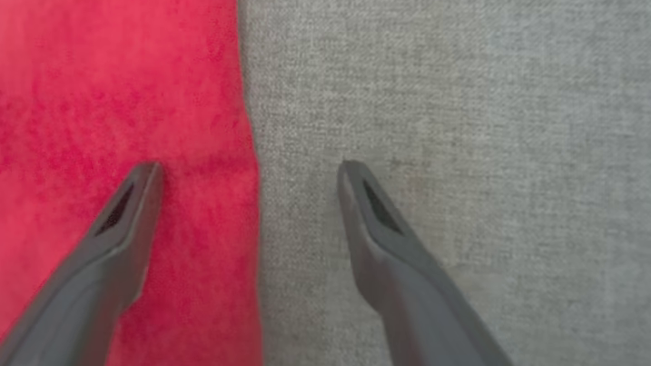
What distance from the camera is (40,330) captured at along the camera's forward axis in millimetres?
62

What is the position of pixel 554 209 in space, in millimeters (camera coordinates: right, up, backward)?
(49, -5, -105)

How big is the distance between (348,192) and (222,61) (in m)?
0.043

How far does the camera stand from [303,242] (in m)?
0.109

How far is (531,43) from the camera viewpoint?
4.18 inches

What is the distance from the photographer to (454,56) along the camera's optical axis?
4.22 inches

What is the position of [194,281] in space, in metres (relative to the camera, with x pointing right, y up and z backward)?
(-0.029, -0.022, -0.100)

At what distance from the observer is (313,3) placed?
0.111 metres

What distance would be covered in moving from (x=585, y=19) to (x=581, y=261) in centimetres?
5.4

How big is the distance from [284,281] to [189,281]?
0.89 inches

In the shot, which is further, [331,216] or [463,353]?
[331,216]

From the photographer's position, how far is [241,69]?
0.366ft

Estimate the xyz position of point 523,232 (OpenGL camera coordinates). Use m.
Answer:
(0.042, -0.010, -0.105)

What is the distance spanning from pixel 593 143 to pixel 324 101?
0.194ft

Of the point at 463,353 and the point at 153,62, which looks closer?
the point at 463,353

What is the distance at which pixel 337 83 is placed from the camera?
109 millimetres

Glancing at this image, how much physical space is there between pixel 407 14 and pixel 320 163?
42 millimetres

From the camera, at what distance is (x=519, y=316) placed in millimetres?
105

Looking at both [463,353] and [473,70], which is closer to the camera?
[463,353]

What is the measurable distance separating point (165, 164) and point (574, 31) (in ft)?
0.324

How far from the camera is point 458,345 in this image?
0.068m
